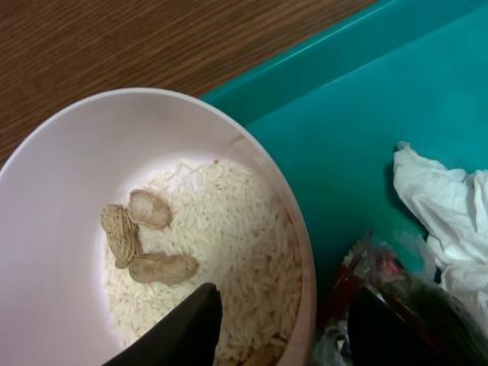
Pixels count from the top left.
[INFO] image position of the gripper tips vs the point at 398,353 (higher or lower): higher
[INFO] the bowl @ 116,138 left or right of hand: left
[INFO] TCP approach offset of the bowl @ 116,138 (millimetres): 47
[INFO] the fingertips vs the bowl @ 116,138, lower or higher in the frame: lower
